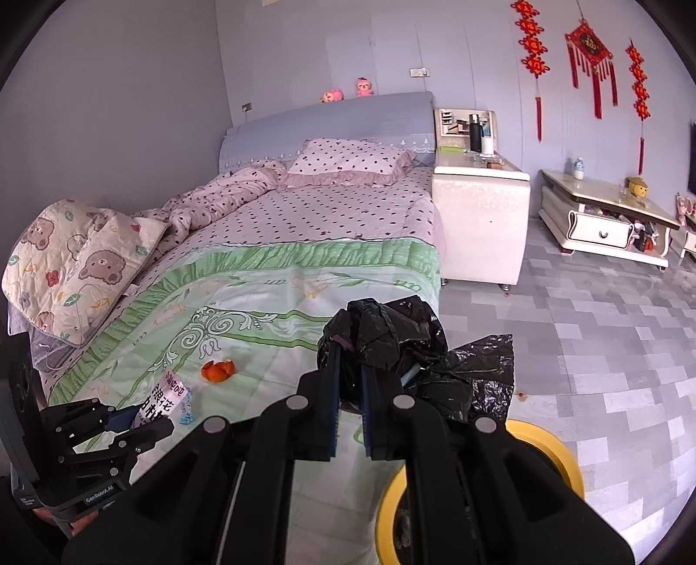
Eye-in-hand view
Distance between the white nightstand seen at x=481, y=213 and the bed seen at x=279, y=226 please
Options: 1.34 m | 0.91 m
0.91 m
State how much farther from the camera point x=467, y=88 is than the crumpled black plastic bag seen at x=392, y=335.
Options: 2.56 m | 1.44 m | 4.54 m | 8.06 m
1.44 m
Point x=266, y=209 and point x=293, y=262: distance?
Options: 0.73 m | 1.27 m | 0.42 m | 0.24 m
0.73 m
Please report the distance between the lens and the white nightstand seen at x=481, y=213.
Options: 0.48 m | 2.34 m | 1.06 m | 5.14 m
1.06 m
Report the depth value at point x=238, y=206.
Options: 3.67 m | 1.56 m | 2.40 m | 5.63 m
1.56 m
